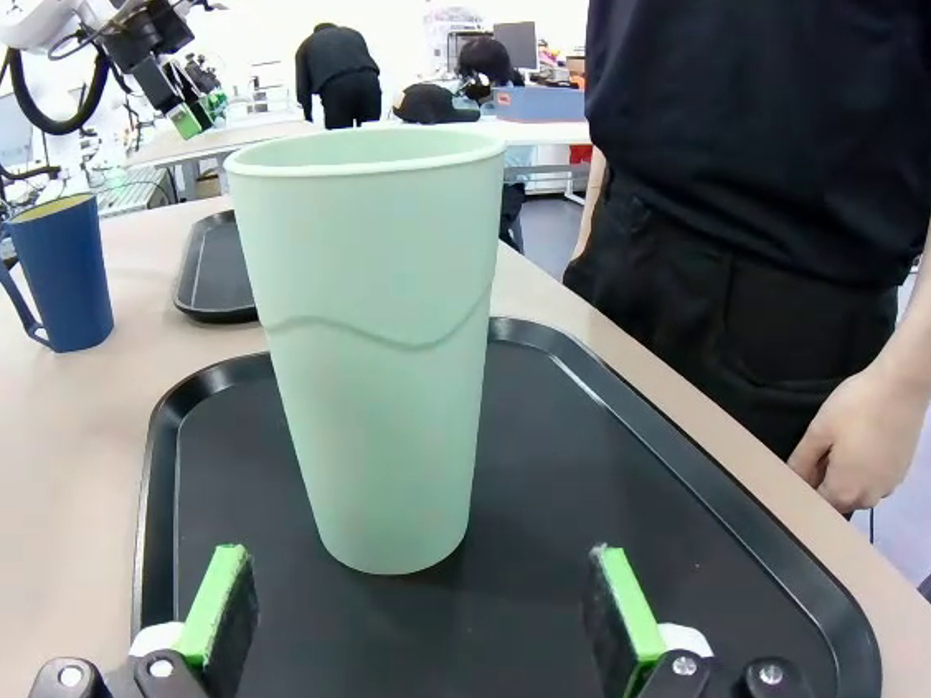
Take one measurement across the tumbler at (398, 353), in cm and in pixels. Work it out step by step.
Physical size: about 17.7 cm
Endpoints: (359, 129), (436, 563)
Size in pixels = sqrt((436 - 359)^2 + (563 - 129)^2) = 441 px
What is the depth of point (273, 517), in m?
0.270
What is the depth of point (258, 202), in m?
0.159
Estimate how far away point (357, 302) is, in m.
0.171
